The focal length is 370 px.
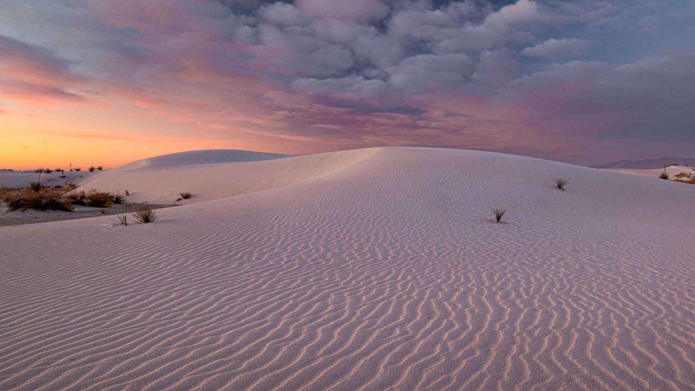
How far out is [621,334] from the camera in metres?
4.09

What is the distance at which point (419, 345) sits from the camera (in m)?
3.77

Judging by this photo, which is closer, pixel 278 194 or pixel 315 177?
pixel 278 194

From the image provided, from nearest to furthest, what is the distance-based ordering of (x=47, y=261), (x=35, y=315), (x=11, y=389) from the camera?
(x=11, y=389) < (x=35, y=315) < (x=47, y=261)

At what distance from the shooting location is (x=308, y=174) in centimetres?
2870

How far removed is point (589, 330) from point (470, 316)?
128 cm

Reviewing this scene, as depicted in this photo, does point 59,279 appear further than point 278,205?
No

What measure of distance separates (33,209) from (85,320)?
15547 millimetres

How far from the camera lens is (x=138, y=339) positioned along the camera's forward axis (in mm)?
3779

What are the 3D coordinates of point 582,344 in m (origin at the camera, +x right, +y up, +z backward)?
(2.42, -1.54, -3.84)

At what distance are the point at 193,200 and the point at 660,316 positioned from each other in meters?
26.5

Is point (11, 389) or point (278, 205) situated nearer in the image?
point (11, 389)

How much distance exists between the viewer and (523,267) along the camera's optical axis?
718 cm

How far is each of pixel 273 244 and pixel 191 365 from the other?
5.07 meters

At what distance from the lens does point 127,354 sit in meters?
3.46

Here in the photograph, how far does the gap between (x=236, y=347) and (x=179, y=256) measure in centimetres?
415

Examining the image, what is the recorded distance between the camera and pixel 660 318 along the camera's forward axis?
15.1ft

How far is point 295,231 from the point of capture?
9578mm

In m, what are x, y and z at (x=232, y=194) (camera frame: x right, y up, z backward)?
(-8.30, 0.05, -26.86)

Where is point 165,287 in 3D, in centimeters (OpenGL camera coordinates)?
(-266, -135, -544)

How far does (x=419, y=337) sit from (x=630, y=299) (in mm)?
3624

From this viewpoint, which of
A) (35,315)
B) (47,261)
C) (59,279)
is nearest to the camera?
(35,315)

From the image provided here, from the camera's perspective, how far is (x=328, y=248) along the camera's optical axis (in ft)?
27.0
